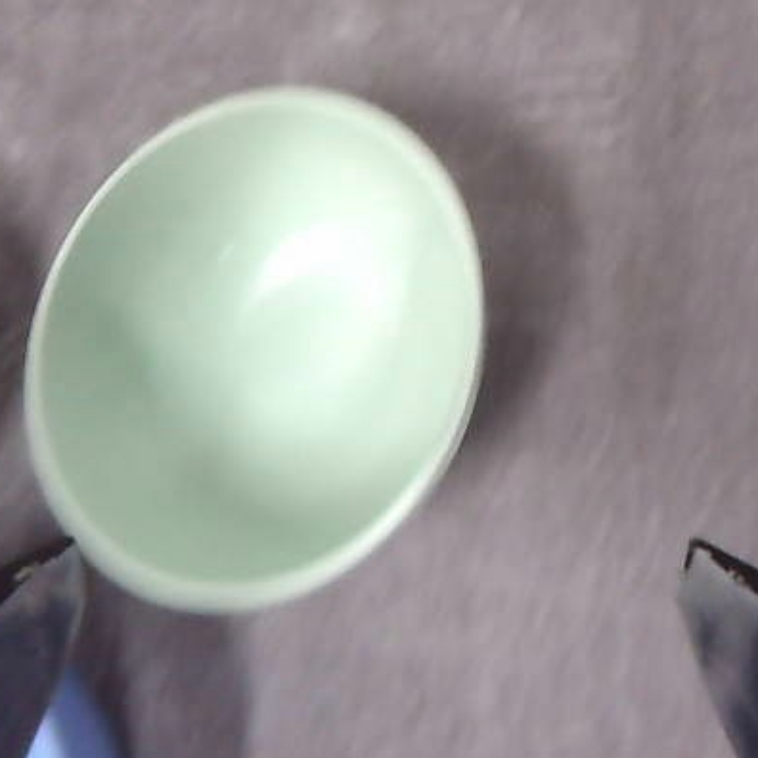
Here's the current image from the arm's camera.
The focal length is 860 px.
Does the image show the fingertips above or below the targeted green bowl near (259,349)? below
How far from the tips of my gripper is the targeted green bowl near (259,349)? 164 millimetres
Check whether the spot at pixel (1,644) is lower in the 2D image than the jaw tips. yes
